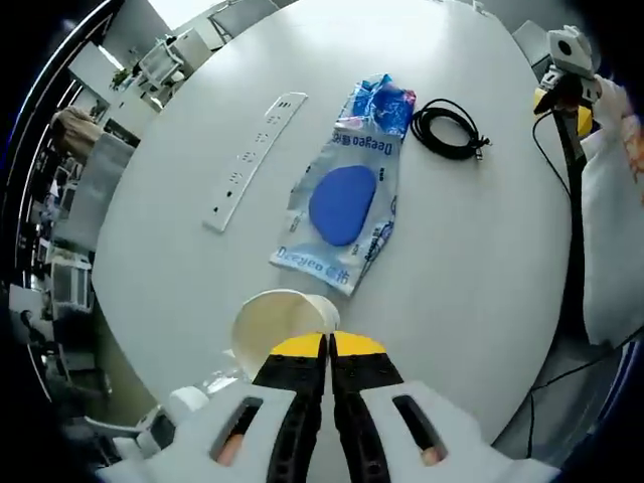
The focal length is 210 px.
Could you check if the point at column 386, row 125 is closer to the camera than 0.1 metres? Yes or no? no
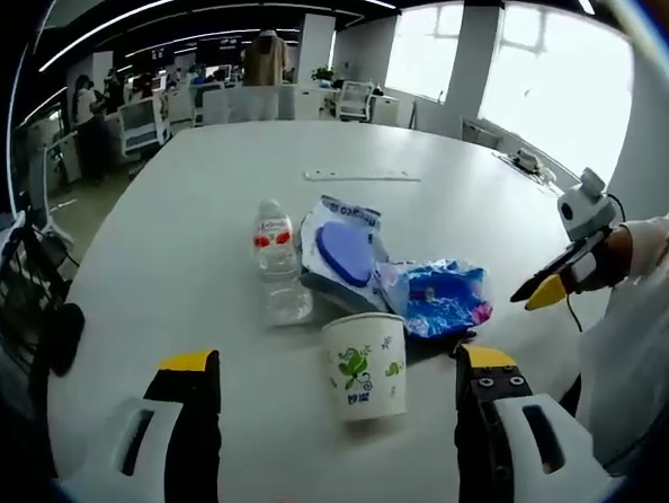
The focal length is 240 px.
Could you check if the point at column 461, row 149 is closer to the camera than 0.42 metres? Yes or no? no
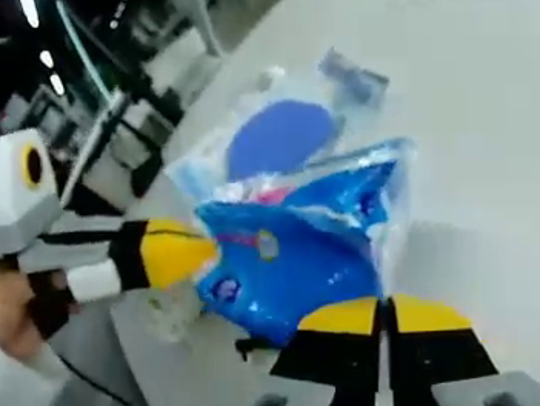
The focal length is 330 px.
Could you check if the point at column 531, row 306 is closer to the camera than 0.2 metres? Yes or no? yes
